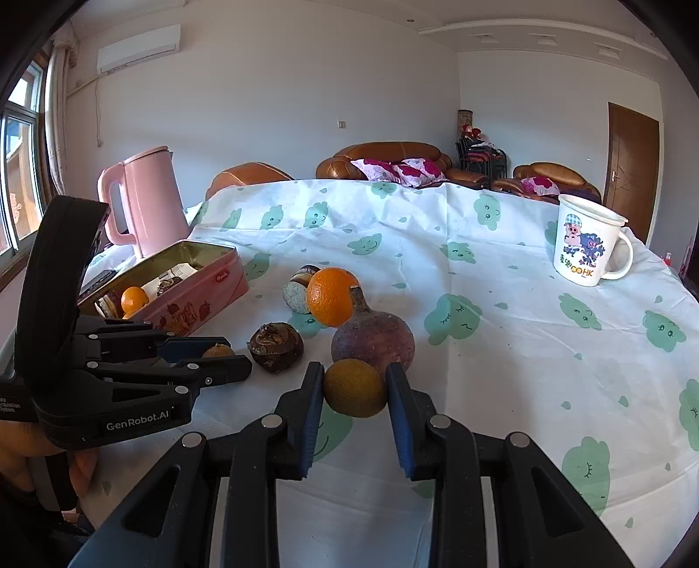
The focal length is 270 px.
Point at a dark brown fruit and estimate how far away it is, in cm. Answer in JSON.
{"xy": [375, 338], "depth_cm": 14.3}
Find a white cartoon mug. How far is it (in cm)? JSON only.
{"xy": [573, 263], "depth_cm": 24.3}
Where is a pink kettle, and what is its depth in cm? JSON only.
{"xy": [151, 204], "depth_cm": 39.3}
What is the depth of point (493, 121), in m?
3.17
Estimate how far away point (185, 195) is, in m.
1.95
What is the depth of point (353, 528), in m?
0.09
